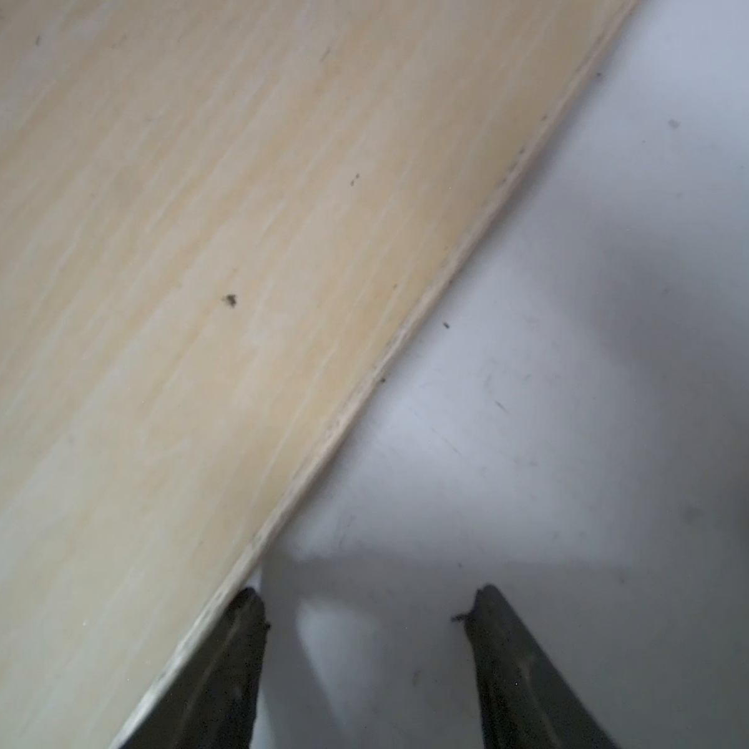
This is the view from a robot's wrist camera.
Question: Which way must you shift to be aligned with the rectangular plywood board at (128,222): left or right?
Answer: left

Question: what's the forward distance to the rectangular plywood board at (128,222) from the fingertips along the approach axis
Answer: 39 mm

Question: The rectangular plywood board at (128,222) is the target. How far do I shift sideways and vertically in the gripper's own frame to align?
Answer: 57 mm to the left; 73 mm up

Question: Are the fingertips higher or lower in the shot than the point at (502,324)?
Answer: lower

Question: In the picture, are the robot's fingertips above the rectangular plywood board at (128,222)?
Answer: no

